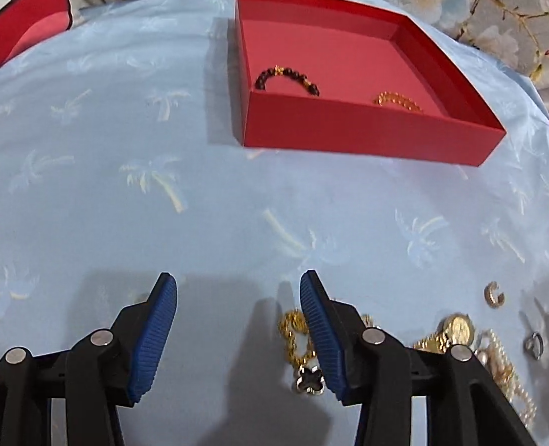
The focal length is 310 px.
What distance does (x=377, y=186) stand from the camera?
210mm

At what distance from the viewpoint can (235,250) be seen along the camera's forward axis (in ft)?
0.52

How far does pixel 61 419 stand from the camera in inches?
3.45

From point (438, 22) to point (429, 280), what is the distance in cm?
51.1

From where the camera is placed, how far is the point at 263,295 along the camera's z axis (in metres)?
0.15

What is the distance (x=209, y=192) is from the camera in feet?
0.59

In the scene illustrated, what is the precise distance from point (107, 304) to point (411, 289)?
0.16 metres

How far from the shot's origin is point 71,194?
6.24 inches

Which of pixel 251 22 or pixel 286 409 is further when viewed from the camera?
pixel 251 22

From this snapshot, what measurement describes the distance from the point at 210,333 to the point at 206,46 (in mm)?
301

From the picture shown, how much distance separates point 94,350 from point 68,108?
23.6 cm

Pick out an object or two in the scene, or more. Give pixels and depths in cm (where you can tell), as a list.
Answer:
- black clover [310, 380]: 12.3 cm
- gold bracelet [398, 101]
- gold watch [455, 329]: 14.3 cm
- gold hoop earring [490, 295]
- dark bead bracelet [289, 73]
- red tray [362, 135]: 21.1 cm

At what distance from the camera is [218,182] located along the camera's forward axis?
0.611ft

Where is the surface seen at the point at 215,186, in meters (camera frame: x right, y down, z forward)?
(-0.035, -0.022, 0.184)

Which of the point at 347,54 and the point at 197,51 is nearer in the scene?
the point at 197,51

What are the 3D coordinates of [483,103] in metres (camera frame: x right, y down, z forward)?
(0.217, -0.113, 0.243)

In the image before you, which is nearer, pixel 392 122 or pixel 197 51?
pixel 392 122

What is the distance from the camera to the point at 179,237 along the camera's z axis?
0.16 meters
